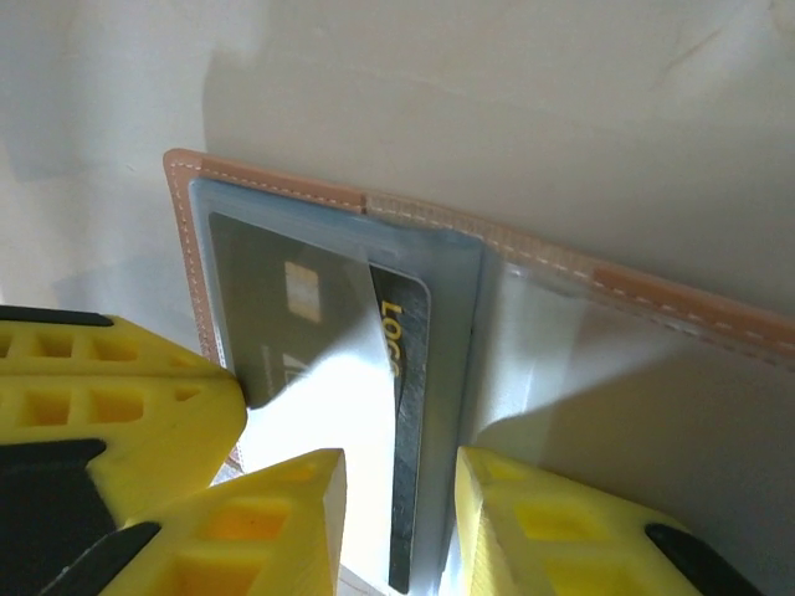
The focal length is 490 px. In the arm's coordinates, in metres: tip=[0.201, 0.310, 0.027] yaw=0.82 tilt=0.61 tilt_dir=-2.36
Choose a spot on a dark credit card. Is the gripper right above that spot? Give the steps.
Dark credit card: pixel (404, 360)
Where the gripper would land: (406, 467)
Error right in the image ≈ 0.000 m
Error up in the image ≈ 0.025 m
Image right, in the arm's axes = (cos(yaw), sin(yaw)) = (cos(0.82), sin(0.82)) = (0.682, 0.731)
Image up, in the arm's axes = (-sin(yaw), cos(yaw)) = (-0.731, 0.682)
Move = error right × image right + error up × image up = 0.000 × (0.682, 0.731) + 0.025 × (-0.731, 0.682) = (-0.018, 0.017) m
Goal = tip + move = (0.201, 0.310) + (-0.018, 0.017) = (0.183, 0.327) m
Distance to move = √((-0.018)² + 0.017²) = 0.025 m
Lined up (within 0.02 m)? 0.025 ≥ 0.02, so no
